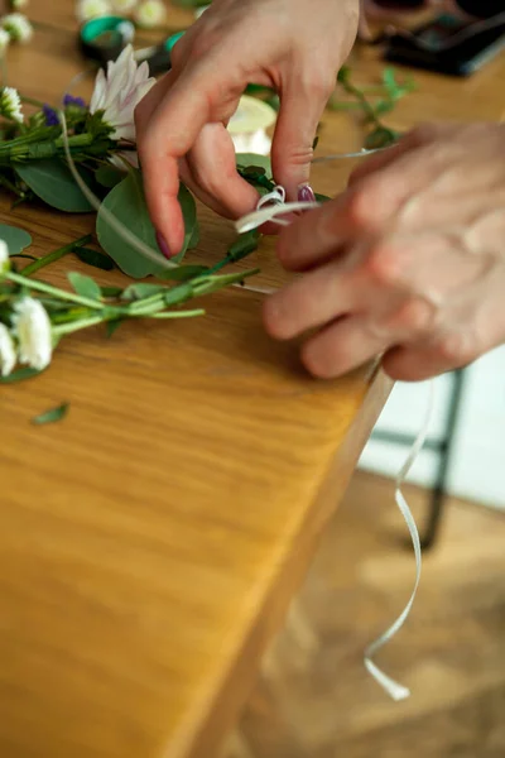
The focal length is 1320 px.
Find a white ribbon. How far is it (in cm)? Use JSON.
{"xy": [386, 682], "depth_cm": 61.3}
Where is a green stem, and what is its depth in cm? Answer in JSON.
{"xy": [54, 291], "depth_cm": 59.3}
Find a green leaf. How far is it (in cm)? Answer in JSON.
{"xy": [138, 225], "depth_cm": 67.5}
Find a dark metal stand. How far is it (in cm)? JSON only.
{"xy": [442, 459], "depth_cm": 139.7}
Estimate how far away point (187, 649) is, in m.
0.486
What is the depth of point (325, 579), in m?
1.336
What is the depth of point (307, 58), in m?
0.709
